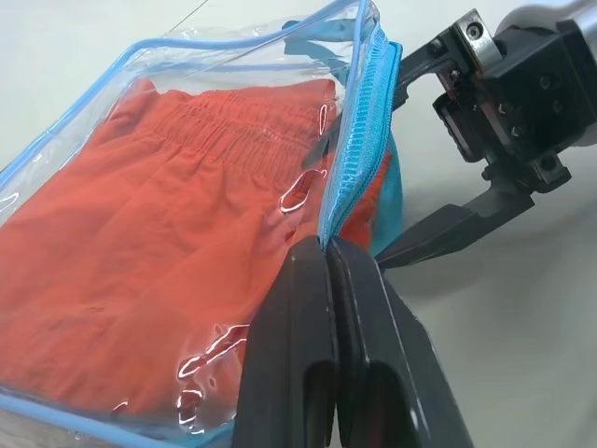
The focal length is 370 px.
nearer of pixel (409, 76) and pixel (343, 204) ... pixel (343, 204)
measured depth of pixel (426, 225) (millimetres) ... 154
pixel (141, 272) camera distance (millimetres) ... 151
pixel (212, 202) depth value (millimetres) ... 171
pixel (145, 268) distance to camera (millimetres) ... 152
